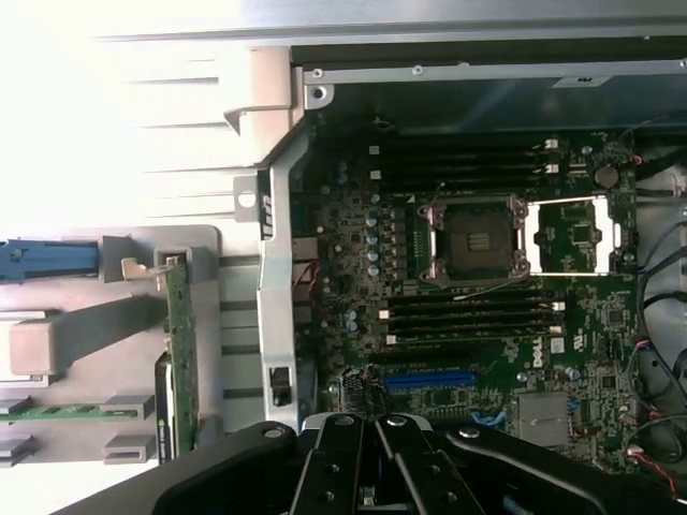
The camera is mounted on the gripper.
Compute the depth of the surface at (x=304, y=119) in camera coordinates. 21.4 cm.
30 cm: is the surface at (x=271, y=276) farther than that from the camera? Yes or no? No.
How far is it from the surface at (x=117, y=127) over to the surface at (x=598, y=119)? 40.3 cm.
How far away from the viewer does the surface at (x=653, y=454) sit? 37.3 cm.
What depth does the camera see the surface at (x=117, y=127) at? 36.8 cm.
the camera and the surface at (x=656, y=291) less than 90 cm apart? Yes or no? Yes.
